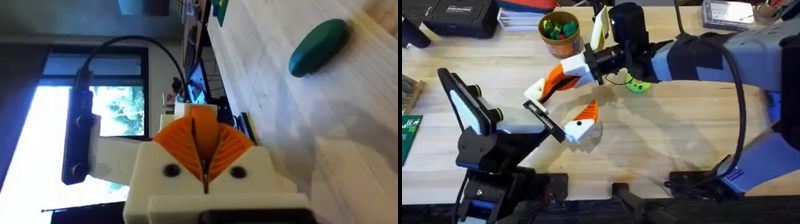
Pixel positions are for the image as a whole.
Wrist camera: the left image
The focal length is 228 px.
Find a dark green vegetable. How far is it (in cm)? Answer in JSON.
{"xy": [317, 46], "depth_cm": 24.7}
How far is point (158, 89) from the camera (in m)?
2.659
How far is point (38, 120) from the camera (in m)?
2.179
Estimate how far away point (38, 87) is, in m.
2.316
